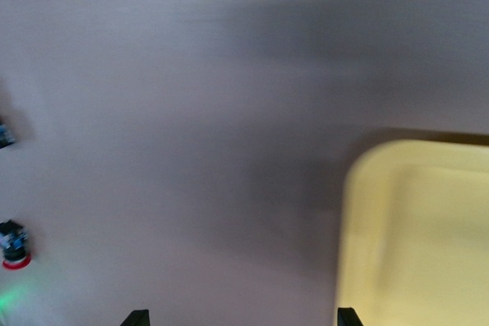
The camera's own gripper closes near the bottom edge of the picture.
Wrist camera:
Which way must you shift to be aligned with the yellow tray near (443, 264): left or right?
Right

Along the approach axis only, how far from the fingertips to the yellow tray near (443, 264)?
Approx. 6.9 centimetres

